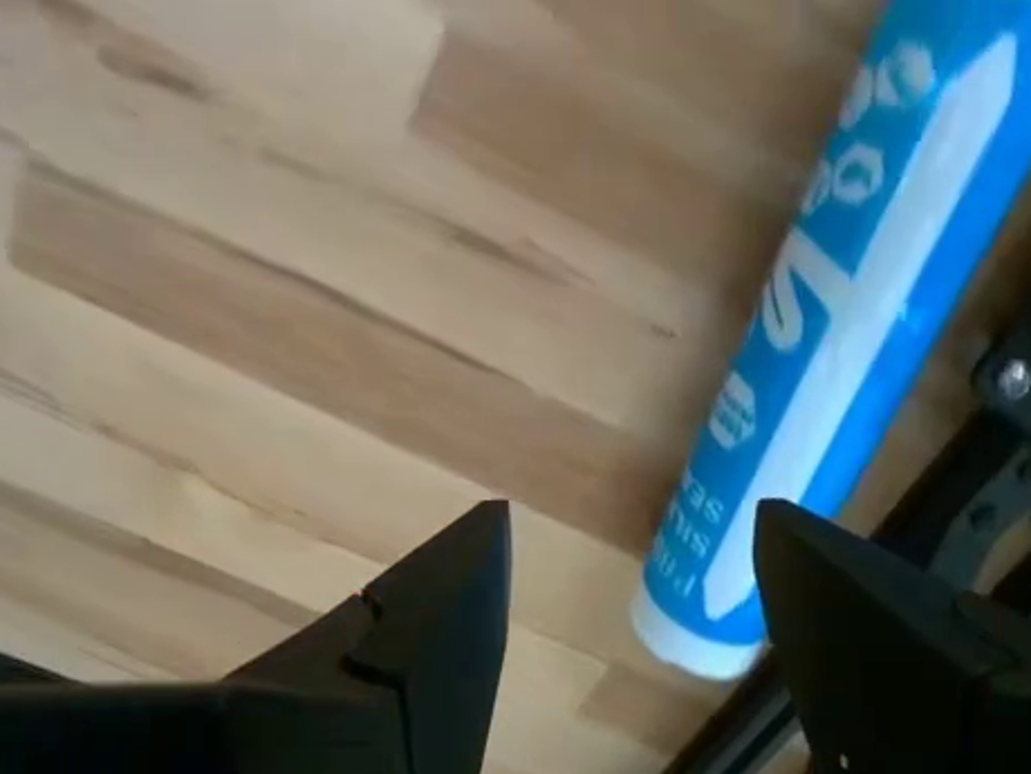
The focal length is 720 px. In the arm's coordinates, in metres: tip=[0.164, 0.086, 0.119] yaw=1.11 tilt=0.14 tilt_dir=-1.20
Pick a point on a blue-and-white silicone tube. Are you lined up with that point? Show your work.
Blue-and-white silicone tube: pixel (978, 61)
Going straight down, the gripper lands at: (649, 274)
Gap right in the picture: about 0.069 m
Gap up in the picture: about 0.062 m
Picture right, in the arm's axes = (cos(yaw), sin(yaw)) = (cos(1.11), sin(1.11)) = (0.445, 0.896)
Picture up, in the arm's axes = (-sin(yaw), cos(yaw)) = (-0.896, 0.445)
Move = gap right * picture right + gap up * picture up = 0.069 * (0.445, 0.896) + 0.062 * (-0.896, 0.445) = (-0.025, 0.089) m
Goal = tip + move = (0.164, 0.086) + (-0.025, 0.089) = (0.139, 0.175) m
Distance to move = sqrt((-0.025)^2 + 0.089^2) = 0.092 m
Lined up (within 0.02 m)? 0.092 >= 0.02, so no
